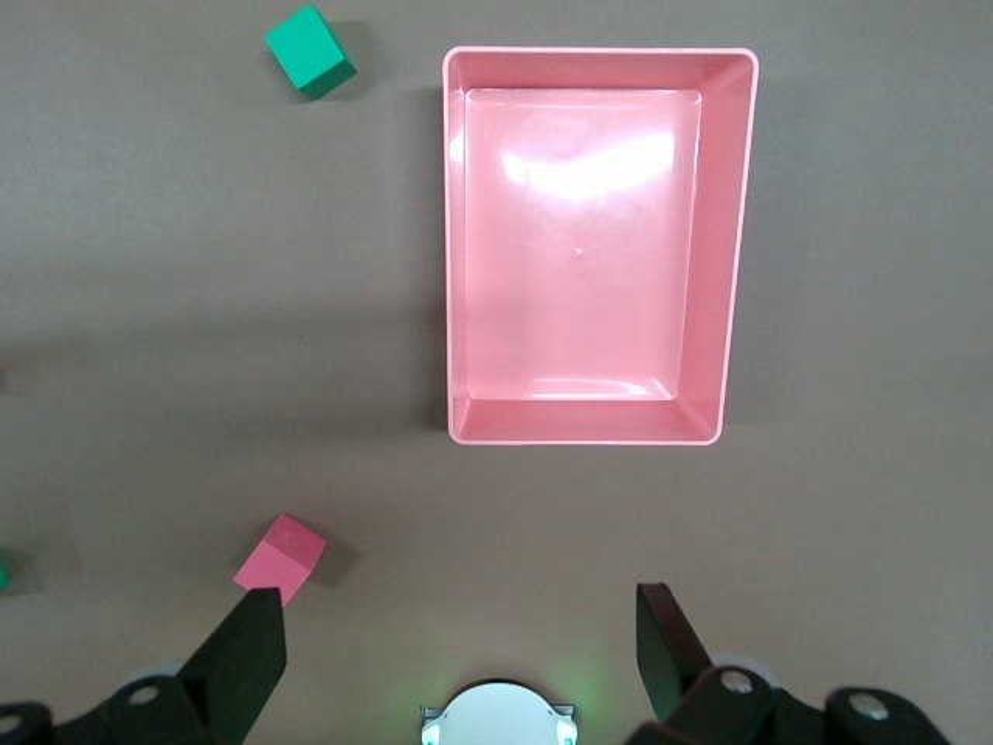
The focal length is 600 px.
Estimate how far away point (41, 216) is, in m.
0.576
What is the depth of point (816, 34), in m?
0.536
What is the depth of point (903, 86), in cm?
54.7
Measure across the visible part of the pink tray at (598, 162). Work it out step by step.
Actual size: about 32.2 cm
Edges: (601, 50), (601, 443)
Size in pixels = 443 - 50 = 393 px
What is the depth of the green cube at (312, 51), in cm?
49.8
